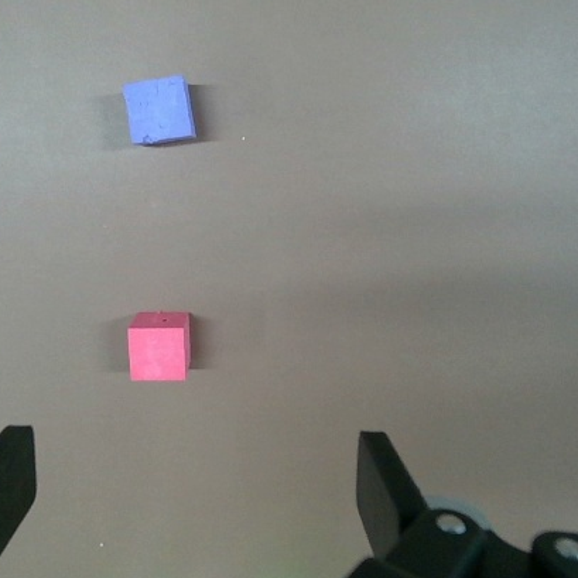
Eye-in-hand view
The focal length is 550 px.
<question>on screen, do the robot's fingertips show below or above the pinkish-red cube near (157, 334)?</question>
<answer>Below</answer>
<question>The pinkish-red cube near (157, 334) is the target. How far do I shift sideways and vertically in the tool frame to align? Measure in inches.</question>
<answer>Left 2.8 in; down 2.4 in</answer>
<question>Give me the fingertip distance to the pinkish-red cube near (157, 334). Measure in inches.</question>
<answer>About 17.0 in</answer>
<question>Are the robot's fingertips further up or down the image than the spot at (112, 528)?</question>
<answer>Up</answer>
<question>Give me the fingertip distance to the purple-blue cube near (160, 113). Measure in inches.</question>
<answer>About 16.9 in</answer>
